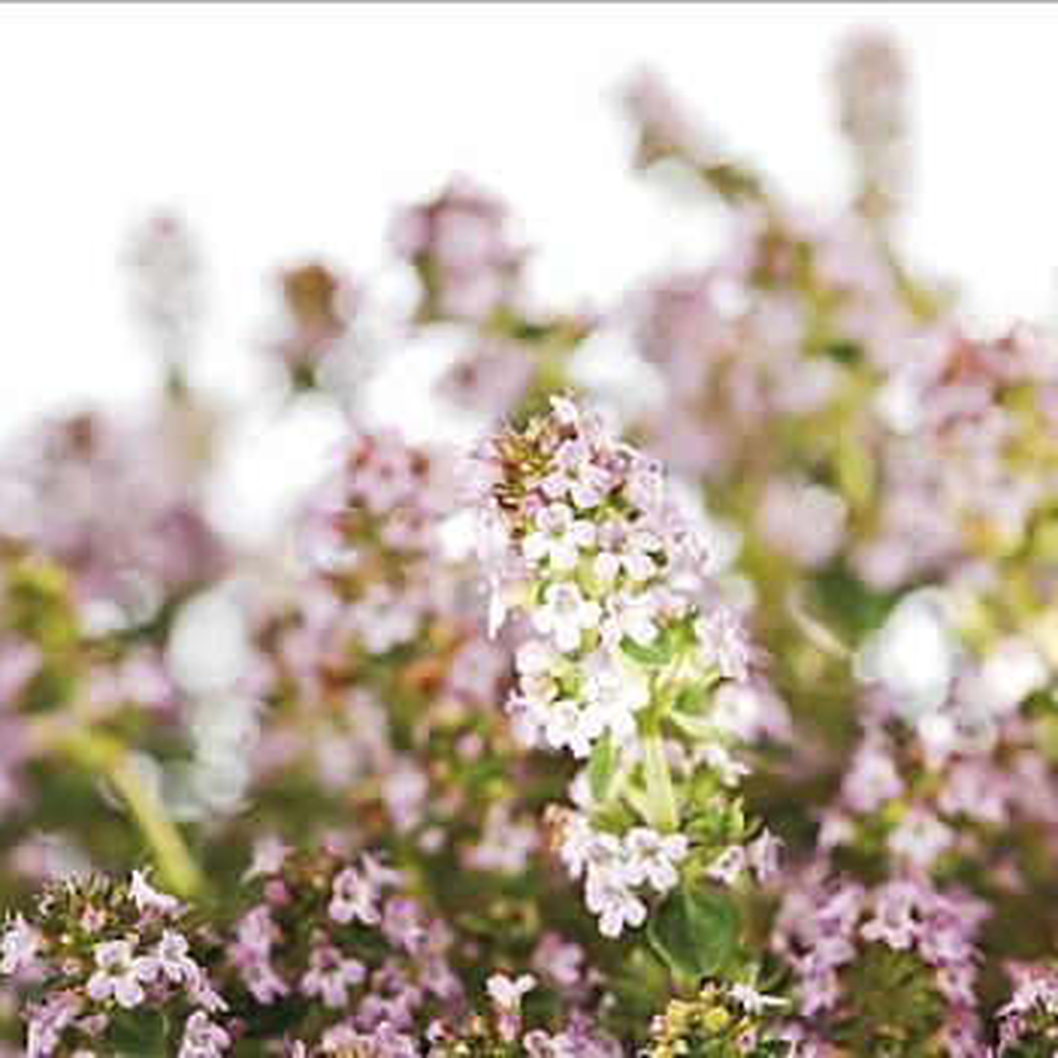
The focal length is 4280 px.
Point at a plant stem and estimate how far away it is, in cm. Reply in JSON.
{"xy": [134, 802], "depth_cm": 42.1}
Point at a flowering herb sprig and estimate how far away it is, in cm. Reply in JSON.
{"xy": [627, 684], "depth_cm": 34.0}
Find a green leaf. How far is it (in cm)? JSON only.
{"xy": [696, 932], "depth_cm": 34.0}
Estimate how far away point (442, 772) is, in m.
0.393
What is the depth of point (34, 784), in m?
0.445
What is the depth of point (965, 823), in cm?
38.6
